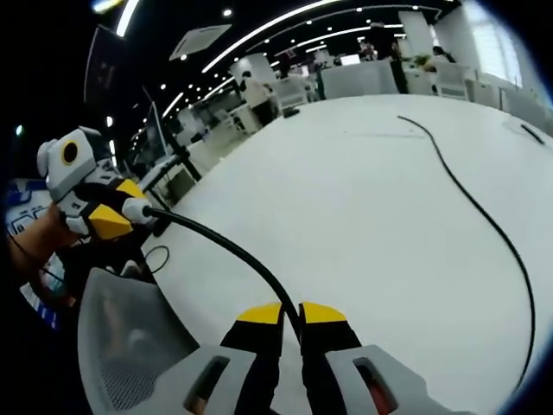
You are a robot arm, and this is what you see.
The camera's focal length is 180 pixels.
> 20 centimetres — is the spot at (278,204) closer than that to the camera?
no
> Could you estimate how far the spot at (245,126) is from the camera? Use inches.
Looks like 153.4 inches.
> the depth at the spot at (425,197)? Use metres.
It's about 0.224 metres away.
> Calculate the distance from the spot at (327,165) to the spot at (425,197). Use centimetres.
Approximately 22.5 centimetres.
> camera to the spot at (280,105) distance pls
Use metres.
Looks like 2.736 metres.
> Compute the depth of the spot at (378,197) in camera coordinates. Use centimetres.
Maybe 26.6 centimetres.
